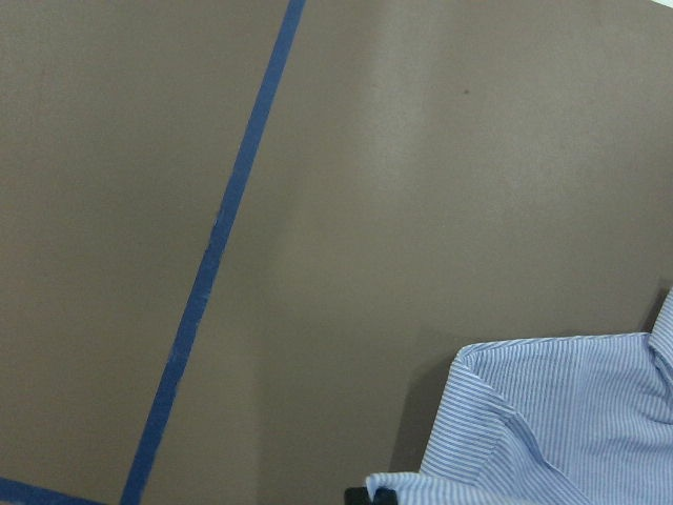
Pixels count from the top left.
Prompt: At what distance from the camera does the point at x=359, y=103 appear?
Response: approximately 301 mm

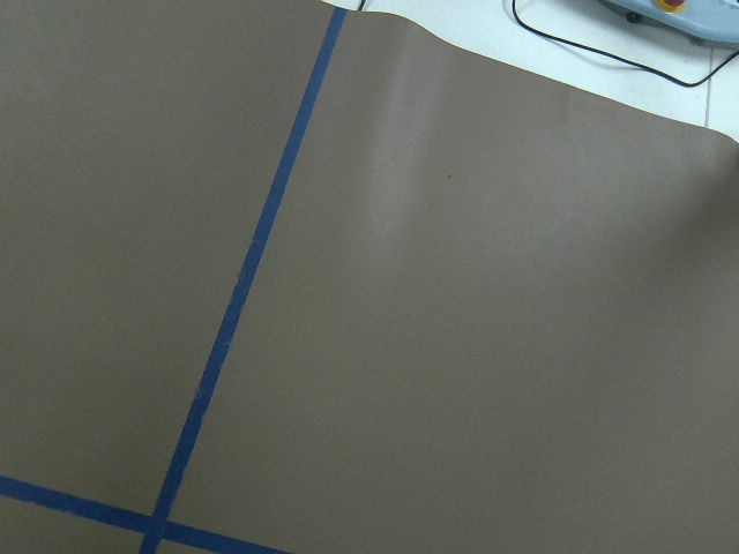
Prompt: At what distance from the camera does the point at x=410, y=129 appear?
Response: approximately 414 mm

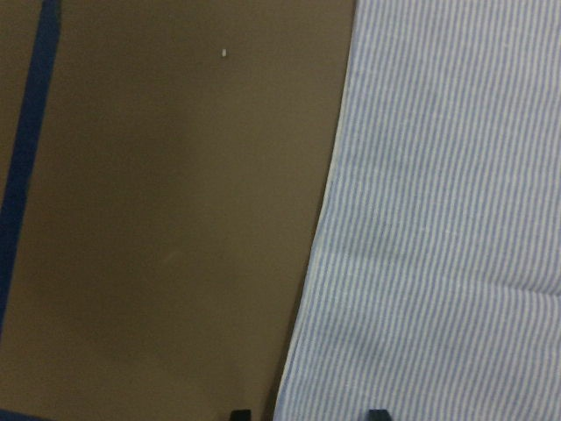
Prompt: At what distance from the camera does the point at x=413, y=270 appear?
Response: approximately 151 mm

